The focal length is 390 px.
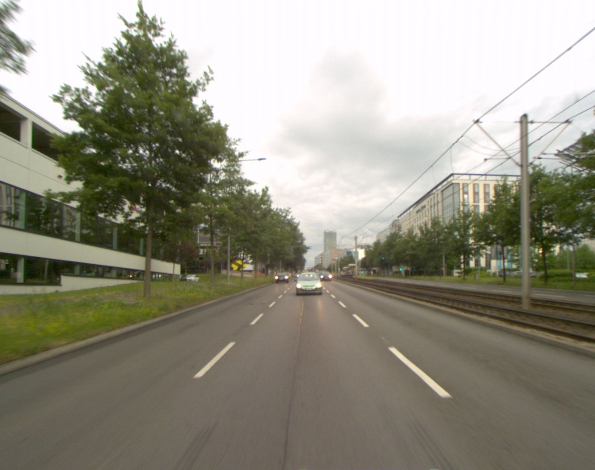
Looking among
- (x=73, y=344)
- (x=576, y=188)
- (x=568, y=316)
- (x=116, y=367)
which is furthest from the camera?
(x=576, y=188)

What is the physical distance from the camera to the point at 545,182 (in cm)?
3710

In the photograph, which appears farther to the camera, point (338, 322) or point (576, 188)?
point (576, 188)

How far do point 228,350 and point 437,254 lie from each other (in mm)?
68301

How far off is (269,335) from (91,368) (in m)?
4.34

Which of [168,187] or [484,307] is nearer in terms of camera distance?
[484,307]

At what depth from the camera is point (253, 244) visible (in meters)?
40.1

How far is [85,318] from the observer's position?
39.7ft

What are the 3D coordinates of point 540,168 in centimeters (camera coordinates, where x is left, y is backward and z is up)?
(-2396, -3909, 634)

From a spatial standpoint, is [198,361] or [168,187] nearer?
[198,361]

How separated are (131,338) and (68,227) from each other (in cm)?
3960

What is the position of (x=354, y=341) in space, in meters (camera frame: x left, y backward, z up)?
(-1.34, -8.91, -2.51)

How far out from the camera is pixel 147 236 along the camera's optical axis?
55.3ft

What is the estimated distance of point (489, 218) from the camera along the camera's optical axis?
4597 centimetres

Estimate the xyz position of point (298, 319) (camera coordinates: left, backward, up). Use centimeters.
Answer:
(-4, -1326, -294)

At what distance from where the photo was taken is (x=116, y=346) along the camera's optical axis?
9241mm

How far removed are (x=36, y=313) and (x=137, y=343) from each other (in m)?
3.58

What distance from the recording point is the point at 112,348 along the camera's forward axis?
8.90m

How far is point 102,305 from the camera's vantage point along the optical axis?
13.6m

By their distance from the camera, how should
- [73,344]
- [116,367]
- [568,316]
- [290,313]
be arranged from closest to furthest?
[116,367]
[73,344]
[568,316]
[290,313]

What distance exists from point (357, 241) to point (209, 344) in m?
57.9

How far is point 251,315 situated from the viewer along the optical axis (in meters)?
15.0

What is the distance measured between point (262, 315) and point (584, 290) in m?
28.4
